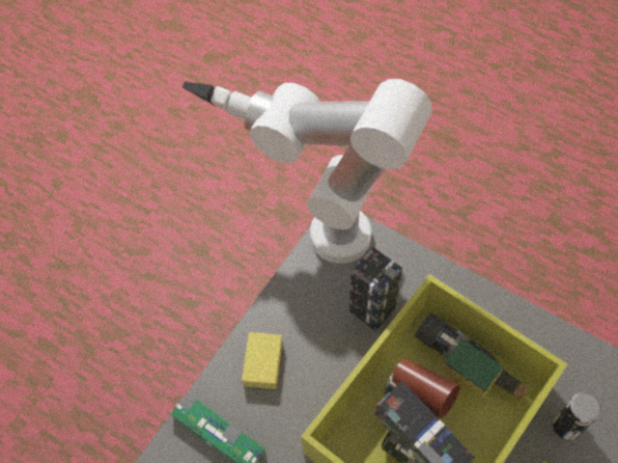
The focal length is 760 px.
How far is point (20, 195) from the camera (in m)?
2.47
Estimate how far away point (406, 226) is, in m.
2.38
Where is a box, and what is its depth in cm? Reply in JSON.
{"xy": [216, 431], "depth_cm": 142.3}
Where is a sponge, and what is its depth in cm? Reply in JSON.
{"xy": [262, 361], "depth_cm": 148.4}
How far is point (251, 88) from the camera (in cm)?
267.0
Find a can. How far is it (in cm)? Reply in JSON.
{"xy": [576, 416], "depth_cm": 132.4}
